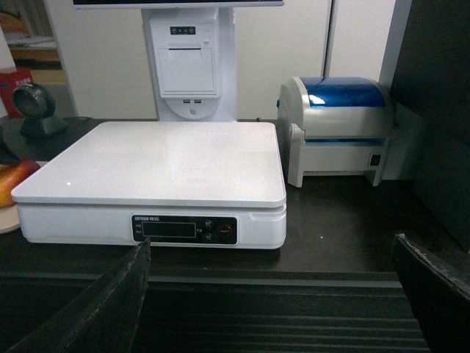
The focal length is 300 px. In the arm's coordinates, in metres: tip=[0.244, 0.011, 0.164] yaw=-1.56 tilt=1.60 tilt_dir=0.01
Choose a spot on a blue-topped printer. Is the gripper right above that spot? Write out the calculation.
Blue-topped printer: pixel (335, 120)
Going straight down, the gripper lands: below the image
Error right in the image ~ 0.136 m
Error up in the image ~ 0.397 m
Image right, in the arm's axes = (cos(yaw), sin(yaw)) = (cos(-1.56), sin(-1.56)) = (0.011, -1.000)
Image up, in the arm's axes = (-sin(yaw), cos(yaw)) = (1.000, 0.011)
Move = error right * image right + error up * image up = 0.136 * (0.011, -1.000) + 0.397 * (1.000, 0.011) = (0.398, -0.132) m
New position = tip + move = (0.244, 0.011) + (0.398, -0.132) = (0.642, -0.121) m
Length of the move = sqrt(0.398**2 + (-0.132)**2) = 0.419 m
Lined up (within 0.02 m)? 0.419 >= 0.02, so no
